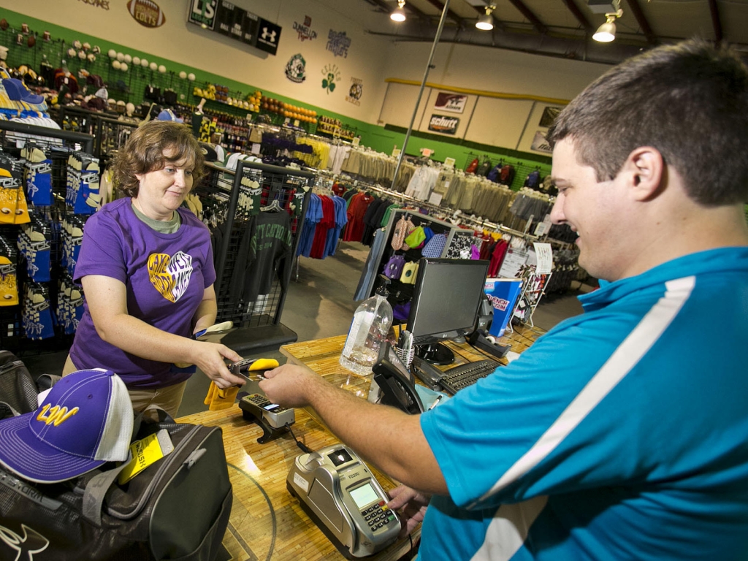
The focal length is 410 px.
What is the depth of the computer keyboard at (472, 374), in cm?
208.4
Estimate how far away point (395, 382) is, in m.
1.435
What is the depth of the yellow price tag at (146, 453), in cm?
89.5
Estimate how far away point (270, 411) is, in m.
1.392
